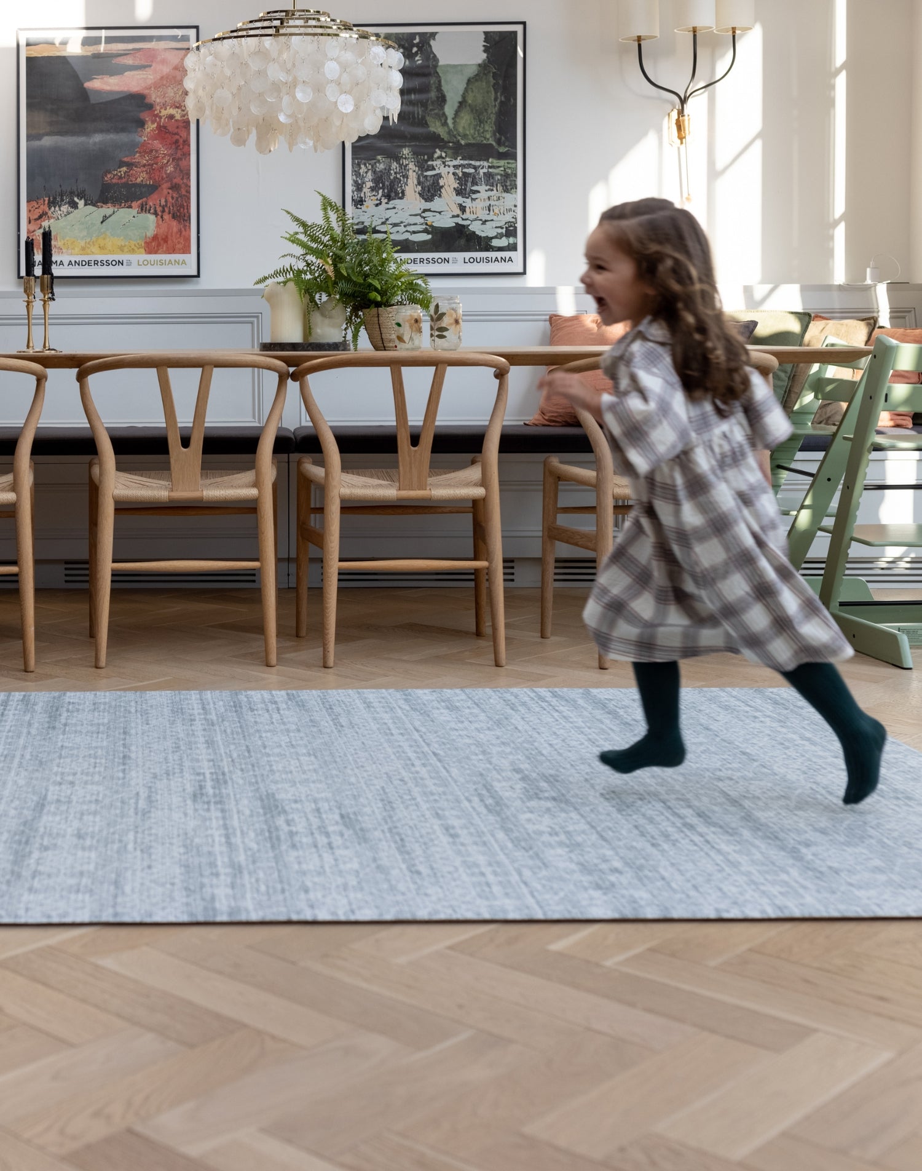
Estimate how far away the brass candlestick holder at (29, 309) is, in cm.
392.2
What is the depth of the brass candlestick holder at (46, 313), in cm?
386.7
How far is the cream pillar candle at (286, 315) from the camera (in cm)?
386.9
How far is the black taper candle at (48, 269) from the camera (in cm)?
381.2
